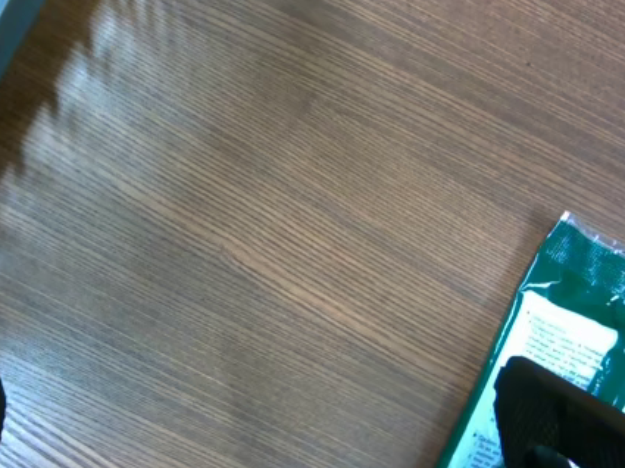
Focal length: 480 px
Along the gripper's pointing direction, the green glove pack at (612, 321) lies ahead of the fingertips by 5.1 inches.
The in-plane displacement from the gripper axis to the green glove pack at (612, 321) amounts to 7.5 inches to the right and 3.4 inches down.
